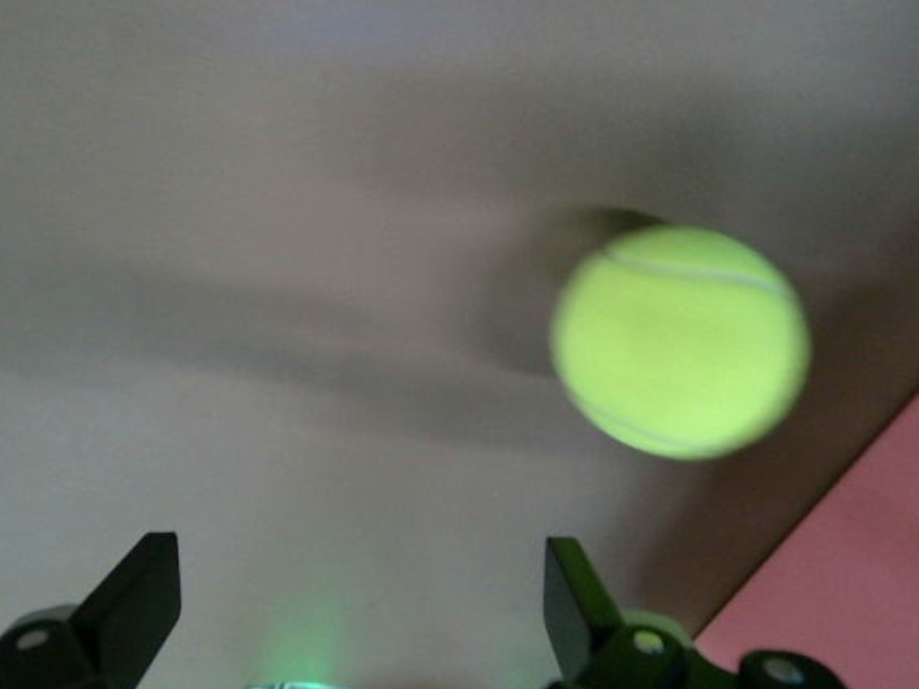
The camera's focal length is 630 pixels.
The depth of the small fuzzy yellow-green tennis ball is 13.0 centimetres.
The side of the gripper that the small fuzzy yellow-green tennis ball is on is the right.
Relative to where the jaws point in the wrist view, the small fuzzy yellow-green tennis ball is 5.9 centimetres up.
